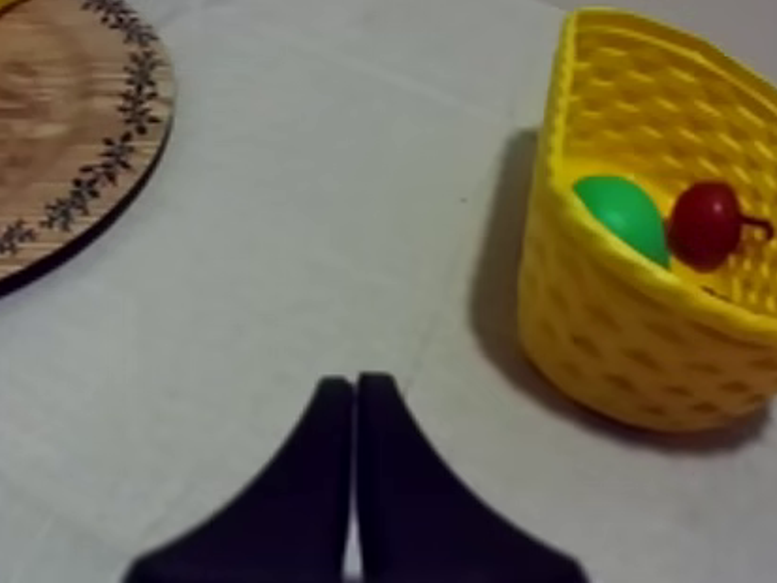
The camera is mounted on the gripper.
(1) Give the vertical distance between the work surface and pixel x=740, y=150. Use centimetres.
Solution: about 6.0cm
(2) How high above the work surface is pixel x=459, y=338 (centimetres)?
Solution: about 0.0cm
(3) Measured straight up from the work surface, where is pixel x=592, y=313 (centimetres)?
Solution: about 6.6cm
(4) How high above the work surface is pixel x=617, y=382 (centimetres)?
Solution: about 3.5cm
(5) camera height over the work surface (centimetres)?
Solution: about 26.9cm
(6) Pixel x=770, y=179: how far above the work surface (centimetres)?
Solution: about 6.1cm
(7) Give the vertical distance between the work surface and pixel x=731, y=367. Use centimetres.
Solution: about 7.5cm
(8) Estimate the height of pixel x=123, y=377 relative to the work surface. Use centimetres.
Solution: about 0.0cm
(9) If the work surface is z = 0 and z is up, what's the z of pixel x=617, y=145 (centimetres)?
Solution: about 2.3cm
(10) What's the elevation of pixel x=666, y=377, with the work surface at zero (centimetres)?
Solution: about 5.4cm
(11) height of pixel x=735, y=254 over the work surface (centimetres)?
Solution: about 2.0cm
